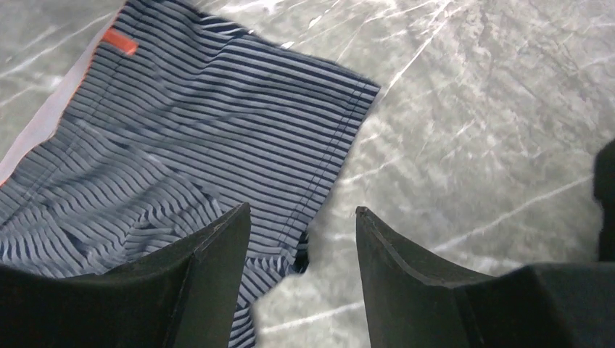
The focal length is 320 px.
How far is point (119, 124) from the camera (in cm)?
26.1
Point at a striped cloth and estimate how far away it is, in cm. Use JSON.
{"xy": [210, 121], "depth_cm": 25.5}
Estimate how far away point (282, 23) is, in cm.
24.5
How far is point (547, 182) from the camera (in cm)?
23.8
